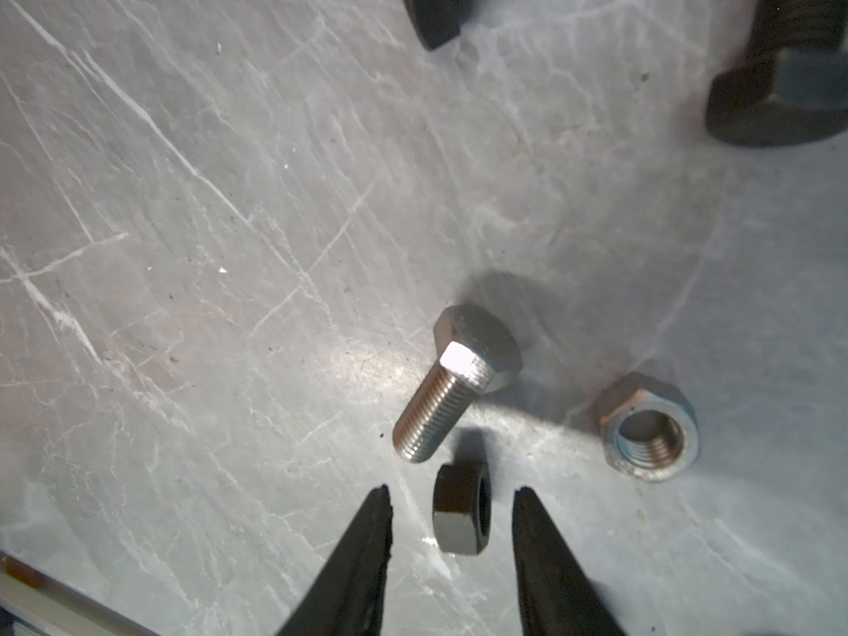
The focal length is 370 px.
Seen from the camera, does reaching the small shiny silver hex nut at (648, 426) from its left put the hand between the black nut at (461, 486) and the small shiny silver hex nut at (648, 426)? yes
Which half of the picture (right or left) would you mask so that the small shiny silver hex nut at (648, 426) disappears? right
